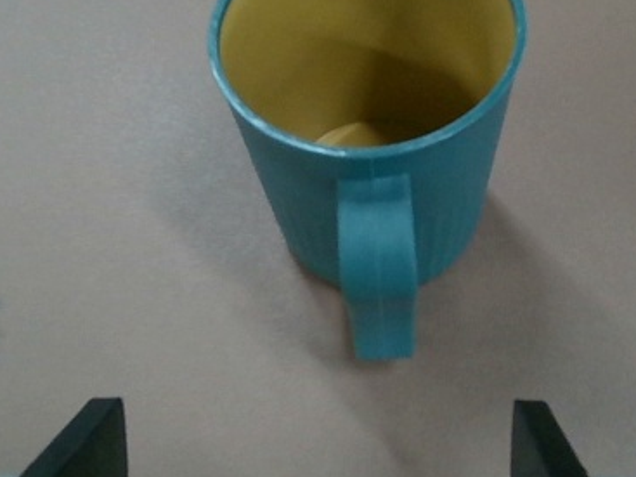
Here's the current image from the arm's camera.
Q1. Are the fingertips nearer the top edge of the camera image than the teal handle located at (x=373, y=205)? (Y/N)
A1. N.

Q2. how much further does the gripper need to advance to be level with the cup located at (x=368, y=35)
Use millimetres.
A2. That'd be 72 mm.

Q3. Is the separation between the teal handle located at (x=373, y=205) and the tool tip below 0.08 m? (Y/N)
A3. Y

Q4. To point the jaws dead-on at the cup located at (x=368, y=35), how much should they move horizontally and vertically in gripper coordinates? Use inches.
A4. Go 0.5 in right and 4.2 in up.

